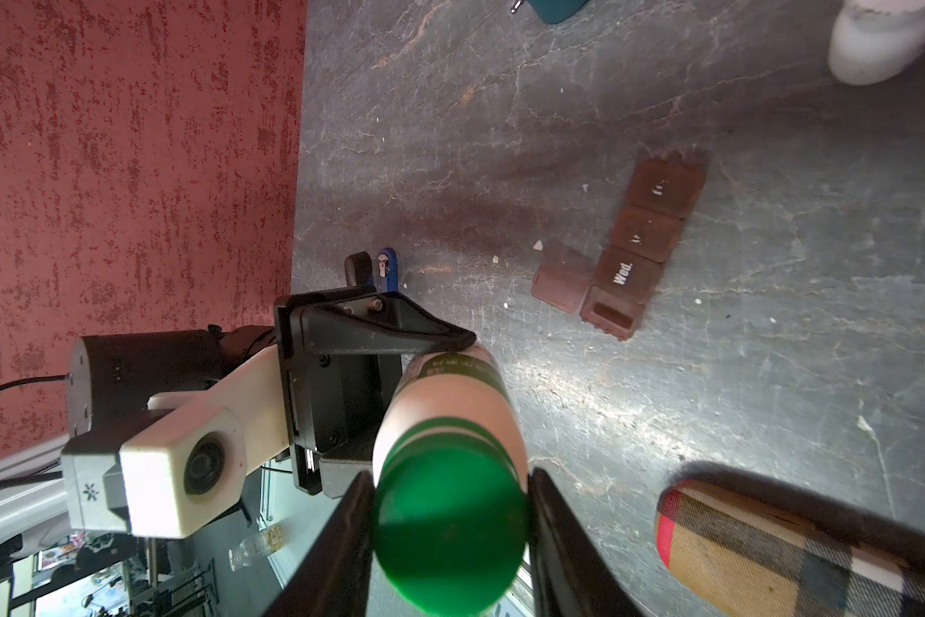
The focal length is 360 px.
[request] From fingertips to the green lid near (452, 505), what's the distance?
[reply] About 0.018 meters straight-line.
